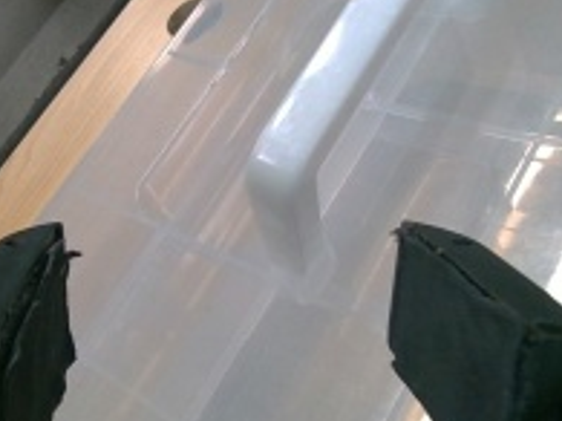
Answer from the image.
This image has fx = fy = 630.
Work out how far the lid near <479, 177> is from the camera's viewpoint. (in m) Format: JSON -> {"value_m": 0.376}
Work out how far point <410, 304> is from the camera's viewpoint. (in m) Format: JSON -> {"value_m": 0.106}
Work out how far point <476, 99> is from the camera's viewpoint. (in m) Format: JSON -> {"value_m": 0.406}
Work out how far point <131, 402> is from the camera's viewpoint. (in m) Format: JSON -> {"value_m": 0.357}
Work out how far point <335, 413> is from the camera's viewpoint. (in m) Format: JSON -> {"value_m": 0.325}
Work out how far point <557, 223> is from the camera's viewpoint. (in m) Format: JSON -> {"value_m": 0.350}
